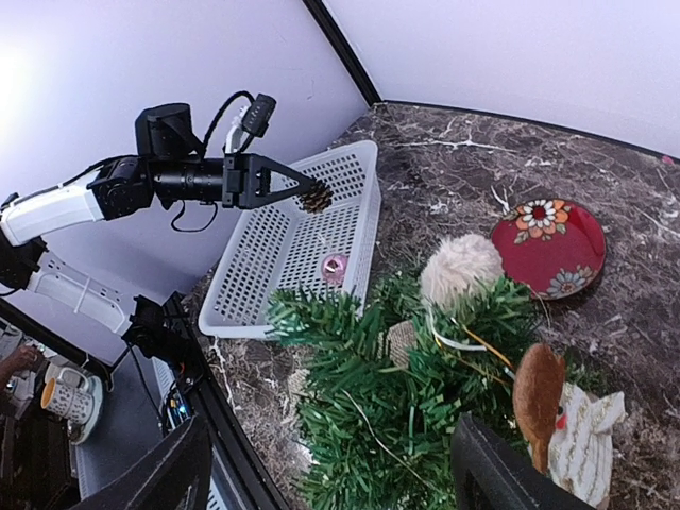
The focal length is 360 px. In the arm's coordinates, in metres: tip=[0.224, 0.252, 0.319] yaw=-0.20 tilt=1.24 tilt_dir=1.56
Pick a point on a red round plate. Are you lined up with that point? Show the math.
Red round plate: pixel (548, 239)
Where the gripper would land if lowered vertically: (405, 468)
Offset right in the image: about 0.156 m
Offset up in the image: about 0.271 m
Image right, in the arm's axes = (cos(yaw), sin(yaw)) = (cos(-0.20), sin(-0.20)) = (0.980, -0.199)
Image up, in the arm's axes = (-sin(yaw), cos(yaw)) = (0.199, 0.980)
Move = offset right * image right + offset up * image up = 0.156 * (0.980, -0.199) + 0.271 * (0.199, 0.980) = (0.207, 0.235) m
New position = tip + move = (0.224, 0.252) + (0.207, 0.235) = (0.431, 0.487) m
Distance to move = sqrt(0.207^2 + 0.235^2) = 0.313 m
Lined up (within 0.02 m)? 0.313 >= 0.02, so no
